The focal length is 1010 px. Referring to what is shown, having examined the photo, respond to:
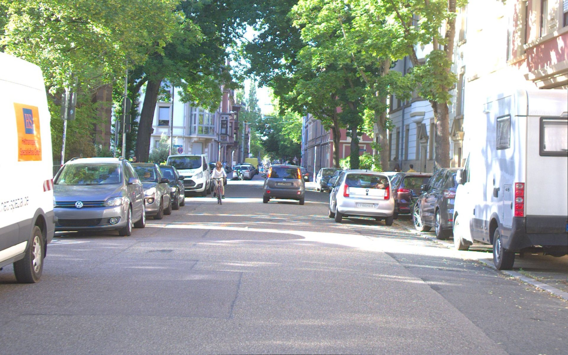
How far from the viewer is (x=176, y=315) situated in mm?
9819

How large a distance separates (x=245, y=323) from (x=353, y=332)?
1.03m

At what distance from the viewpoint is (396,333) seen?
367 inches

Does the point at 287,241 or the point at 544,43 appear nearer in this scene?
the point at 287,241

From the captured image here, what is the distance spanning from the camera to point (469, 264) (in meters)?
17.4

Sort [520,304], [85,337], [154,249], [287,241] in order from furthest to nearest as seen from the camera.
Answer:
[287,241], [154,249], [520,304], [85,337]

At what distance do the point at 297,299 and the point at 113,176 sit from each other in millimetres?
12079

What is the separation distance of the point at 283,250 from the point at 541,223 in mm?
4522

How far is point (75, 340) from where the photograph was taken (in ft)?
27.4

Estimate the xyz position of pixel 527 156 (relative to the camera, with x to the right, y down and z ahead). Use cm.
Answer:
(361, -25, 1491)

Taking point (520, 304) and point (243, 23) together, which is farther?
point (243, 23)

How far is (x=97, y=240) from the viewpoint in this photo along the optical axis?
18854 millimetres

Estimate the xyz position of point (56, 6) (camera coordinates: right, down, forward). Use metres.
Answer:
(-4.98, -3.66, 22.39)

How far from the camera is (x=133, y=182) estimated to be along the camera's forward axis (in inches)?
804

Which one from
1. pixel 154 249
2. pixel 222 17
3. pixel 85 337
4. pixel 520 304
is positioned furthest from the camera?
pixel 222 17

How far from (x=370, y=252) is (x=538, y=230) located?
387 centimetres

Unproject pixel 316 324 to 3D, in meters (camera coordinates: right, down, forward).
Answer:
(0.32, 1.40, 9.48)

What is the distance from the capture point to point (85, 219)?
19.3 meters

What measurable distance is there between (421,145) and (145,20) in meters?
31.9

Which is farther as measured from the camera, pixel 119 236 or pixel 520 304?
pixel 119 236

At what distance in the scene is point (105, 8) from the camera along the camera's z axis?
2281 centimetres

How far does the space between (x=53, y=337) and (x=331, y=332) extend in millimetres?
2501

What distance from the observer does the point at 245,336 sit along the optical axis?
8.72 m
